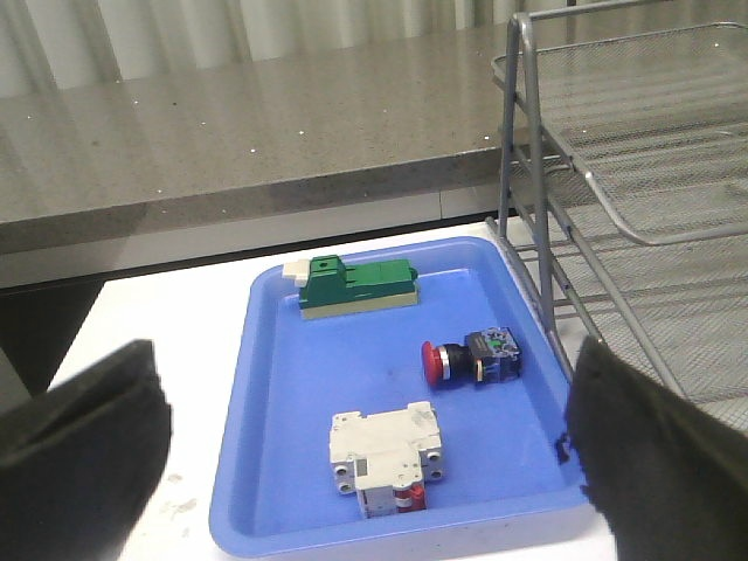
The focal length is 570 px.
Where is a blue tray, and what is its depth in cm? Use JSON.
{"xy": [310, 371], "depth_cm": 51.7}
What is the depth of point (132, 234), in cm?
67.8
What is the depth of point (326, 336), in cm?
55.4
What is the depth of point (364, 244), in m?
0.688
